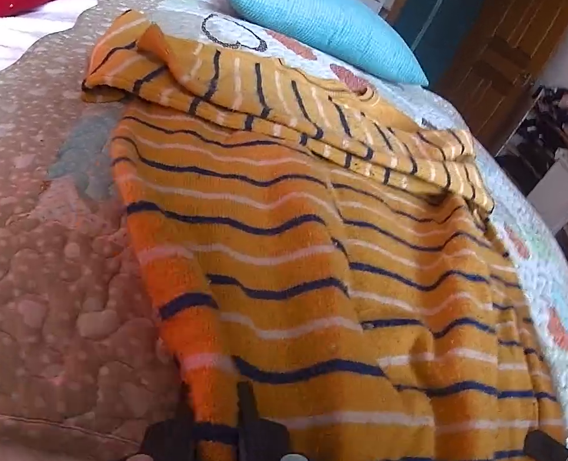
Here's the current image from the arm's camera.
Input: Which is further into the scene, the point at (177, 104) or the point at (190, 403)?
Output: the point at (177, 104)
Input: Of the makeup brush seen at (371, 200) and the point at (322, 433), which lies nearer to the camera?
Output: This photo doesn't show any makeup brush.
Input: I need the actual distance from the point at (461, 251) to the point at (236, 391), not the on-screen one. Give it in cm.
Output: 19.6 centimeters
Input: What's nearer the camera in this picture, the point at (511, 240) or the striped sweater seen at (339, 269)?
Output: the striped sweater seen at (339, 269)
